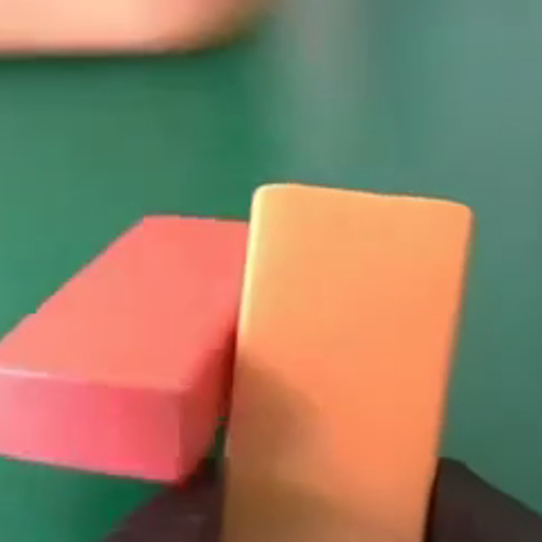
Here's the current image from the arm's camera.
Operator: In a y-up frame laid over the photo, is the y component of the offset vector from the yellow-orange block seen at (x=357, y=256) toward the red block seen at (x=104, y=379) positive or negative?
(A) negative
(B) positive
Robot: (A)
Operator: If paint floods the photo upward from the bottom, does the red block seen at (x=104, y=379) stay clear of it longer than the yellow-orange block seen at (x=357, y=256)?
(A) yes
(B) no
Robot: (B)
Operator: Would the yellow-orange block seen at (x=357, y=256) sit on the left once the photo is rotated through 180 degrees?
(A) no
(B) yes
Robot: (B)
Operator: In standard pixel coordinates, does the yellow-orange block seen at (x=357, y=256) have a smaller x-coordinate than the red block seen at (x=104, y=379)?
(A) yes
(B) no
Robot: (B)
